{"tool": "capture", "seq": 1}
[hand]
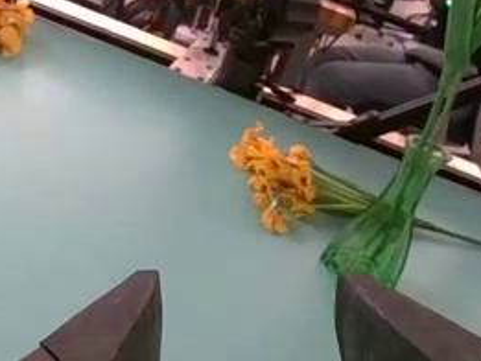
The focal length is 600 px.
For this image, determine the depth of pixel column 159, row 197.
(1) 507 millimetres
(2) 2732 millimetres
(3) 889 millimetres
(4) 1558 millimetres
(1) 507 millimetres

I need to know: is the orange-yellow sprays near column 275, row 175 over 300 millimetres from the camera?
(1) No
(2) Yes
(2) Yes

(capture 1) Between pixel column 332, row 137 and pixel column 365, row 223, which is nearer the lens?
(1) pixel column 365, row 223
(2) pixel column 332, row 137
(1) pixel column 365, row 223

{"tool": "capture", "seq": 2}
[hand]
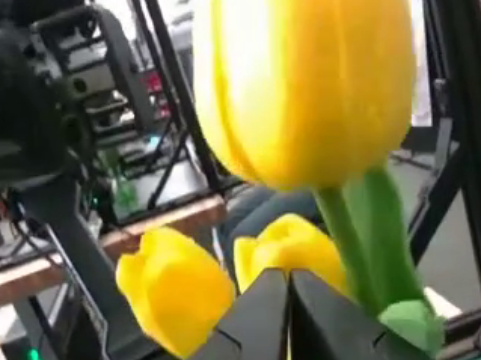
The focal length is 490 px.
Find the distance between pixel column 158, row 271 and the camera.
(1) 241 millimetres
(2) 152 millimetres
(2) 152 millimetres

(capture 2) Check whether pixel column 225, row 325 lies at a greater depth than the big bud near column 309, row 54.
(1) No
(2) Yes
(1) No

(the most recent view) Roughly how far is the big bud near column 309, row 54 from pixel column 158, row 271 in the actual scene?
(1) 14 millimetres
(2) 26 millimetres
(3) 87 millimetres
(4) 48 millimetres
(3) 87 millimetres

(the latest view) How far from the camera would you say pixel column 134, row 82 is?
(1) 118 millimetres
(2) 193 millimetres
(2) 193 millimetres

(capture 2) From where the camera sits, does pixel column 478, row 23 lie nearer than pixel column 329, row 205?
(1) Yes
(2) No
(2) No

